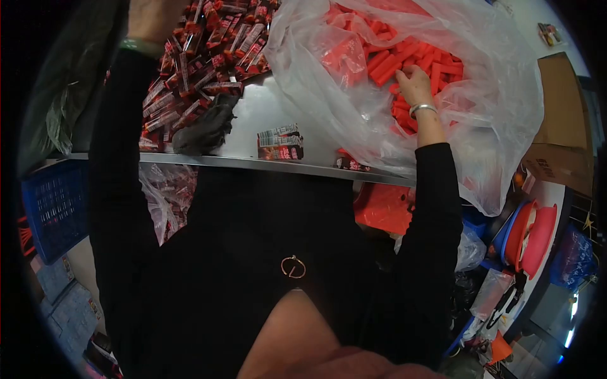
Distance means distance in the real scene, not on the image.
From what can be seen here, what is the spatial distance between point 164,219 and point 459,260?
1295 millimetres

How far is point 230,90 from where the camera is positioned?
32.0cm

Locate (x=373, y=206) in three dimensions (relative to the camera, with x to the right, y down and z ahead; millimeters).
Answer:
(212, 62, 660)

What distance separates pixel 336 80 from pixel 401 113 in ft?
0.583

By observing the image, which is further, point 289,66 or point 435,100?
point 435,100

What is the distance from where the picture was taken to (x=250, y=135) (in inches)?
14.48

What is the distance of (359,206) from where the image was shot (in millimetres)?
726

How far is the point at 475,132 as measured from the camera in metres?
0.307

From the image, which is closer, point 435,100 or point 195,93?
point 195,93

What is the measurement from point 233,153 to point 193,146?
87 mm

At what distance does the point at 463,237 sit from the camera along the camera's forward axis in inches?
22.95

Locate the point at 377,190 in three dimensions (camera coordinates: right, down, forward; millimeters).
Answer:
(224, 3, 655)

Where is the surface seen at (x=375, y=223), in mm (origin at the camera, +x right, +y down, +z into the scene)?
(222, 122, 666)

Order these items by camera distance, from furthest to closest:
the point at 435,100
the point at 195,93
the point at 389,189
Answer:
the point at 389,189 → the point at 435,100 → the point at 195,93

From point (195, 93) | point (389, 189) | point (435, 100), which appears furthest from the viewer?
point (389, 189)

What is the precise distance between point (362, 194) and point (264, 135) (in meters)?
0.452

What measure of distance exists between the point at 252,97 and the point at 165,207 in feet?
2.289

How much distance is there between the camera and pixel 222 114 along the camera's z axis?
324 millimetres

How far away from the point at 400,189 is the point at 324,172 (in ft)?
1.285

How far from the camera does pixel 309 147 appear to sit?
40.4cm

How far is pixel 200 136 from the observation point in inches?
11.94

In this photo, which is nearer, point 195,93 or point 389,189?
point 195,93

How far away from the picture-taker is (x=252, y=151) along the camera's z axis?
0.374 metres
